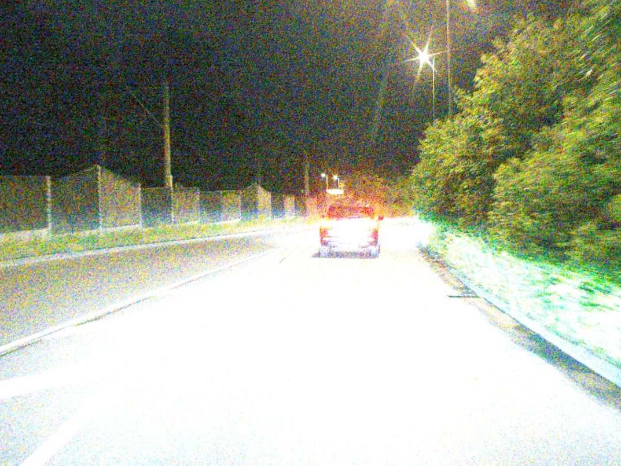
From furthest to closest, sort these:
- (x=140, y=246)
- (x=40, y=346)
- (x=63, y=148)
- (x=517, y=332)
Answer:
(x=63, y=148) → (x=140, y=246) → (x=517, y=332) → (x=40, y=346)

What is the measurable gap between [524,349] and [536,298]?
2.18 metres

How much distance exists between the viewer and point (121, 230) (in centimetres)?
3429

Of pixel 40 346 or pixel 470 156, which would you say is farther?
pixel 470 156

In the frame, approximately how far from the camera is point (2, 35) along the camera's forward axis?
7049cm

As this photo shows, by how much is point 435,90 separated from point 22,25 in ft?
99.0

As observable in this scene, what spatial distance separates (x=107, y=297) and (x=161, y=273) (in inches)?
236

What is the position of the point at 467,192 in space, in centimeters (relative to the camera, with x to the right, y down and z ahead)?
(408, -101, 2421)

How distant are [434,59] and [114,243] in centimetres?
3789

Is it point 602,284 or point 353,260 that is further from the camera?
point 353,260

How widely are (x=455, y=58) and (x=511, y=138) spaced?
1060 centimetres

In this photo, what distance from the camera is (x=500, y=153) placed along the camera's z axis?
61.7 feet

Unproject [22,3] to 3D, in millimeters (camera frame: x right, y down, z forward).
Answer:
(-21122, -16082, 68839)

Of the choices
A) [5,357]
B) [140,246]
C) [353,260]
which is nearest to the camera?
[5,357]

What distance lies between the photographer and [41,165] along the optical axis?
207 feet

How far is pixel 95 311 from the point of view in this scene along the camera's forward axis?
14063 millimetres

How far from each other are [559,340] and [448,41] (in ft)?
67.5

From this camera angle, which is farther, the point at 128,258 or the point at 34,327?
the point at 128,258

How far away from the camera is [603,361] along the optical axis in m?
8.90

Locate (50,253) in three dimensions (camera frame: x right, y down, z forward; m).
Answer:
(-7.28, 0.53, 26.43)

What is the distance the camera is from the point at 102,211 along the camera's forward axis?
32582 millimetres

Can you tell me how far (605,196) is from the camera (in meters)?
10.9

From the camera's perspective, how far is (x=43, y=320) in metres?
13.1
